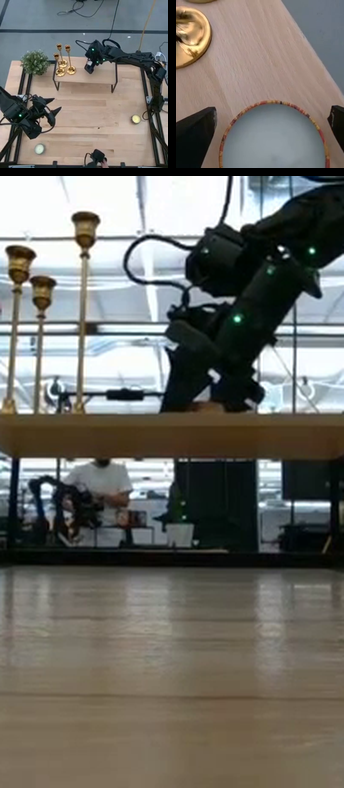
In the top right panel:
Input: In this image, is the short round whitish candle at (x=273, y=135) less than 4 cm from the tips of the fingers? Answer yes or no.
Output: yes
